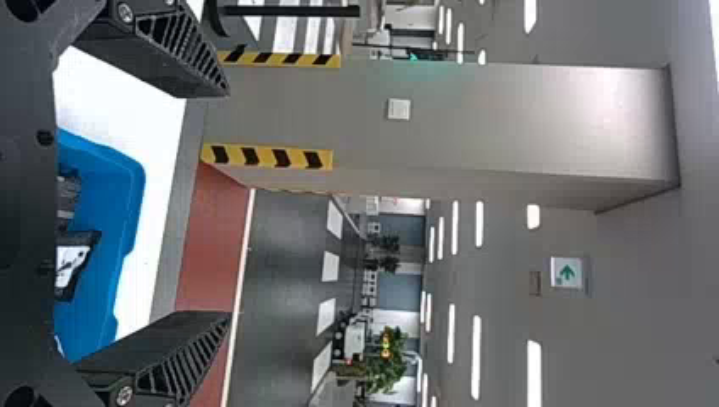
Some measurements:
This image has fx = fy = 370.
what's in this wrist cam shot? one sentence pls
A sideways view of an indoor space with a grey pillar, ceiling lights, a dark floor and some plants in the background, with black gripper fingers and part of a blue bin on a white surface along the left edge.
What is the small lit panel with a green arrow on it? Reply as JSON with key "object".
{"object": "exit direction sign"}
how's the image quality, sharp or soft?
It's a bit soft and low-res, with the background details blurry.
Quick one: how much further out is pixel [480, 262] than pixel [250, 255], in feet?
9.8
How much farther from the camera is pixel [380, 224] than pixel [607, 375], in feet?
36.7
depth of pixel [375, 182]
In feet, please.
8.1
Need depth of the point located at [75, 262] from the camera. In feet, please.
1.4
